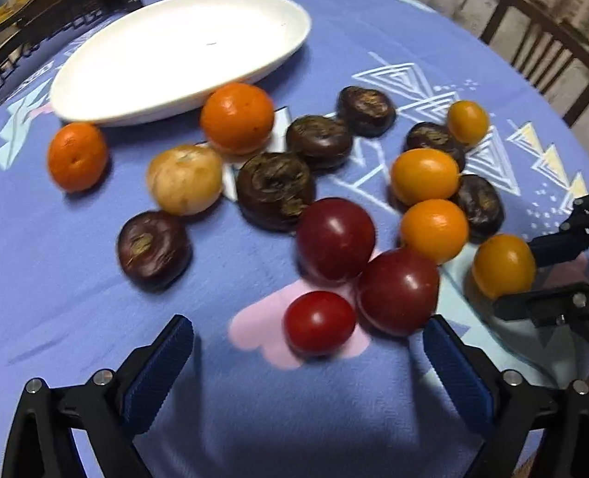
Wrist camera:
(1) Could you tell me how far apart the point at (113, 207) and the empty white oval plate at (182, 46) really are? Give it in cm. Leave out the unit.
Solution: 18.7
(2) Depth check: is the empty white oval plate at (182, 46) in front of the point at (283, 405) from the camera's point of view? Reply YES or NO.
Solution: NO
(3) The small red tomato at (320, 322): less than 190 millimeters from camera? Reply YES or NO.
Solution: YES
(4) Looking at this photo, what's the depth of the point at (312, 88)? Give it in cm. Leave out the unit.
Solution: 20.3
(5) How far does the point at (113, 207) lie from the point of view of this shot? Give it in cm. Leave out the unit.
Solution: 15.4
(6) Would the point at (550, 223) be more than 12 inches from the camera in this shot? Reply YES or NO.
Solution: NO
